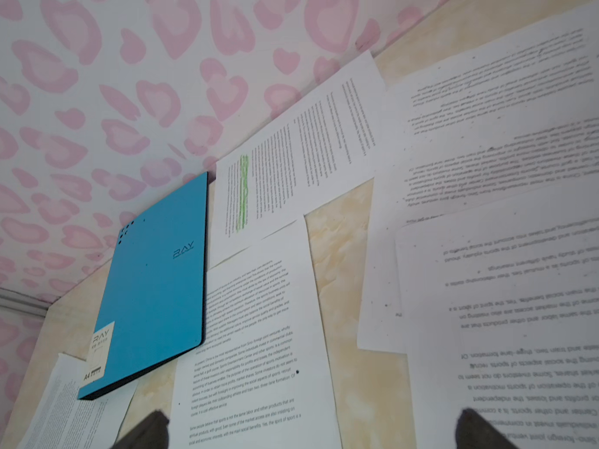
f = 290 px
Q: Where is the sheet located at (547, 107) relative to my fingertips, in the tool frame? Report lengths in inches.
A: right 7.8, up 3.4, forward 7.9
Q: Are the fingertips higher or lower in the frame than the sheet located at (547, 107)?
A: Lower
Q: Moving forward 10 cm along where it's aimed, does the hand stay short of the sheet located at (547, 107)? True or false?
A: True
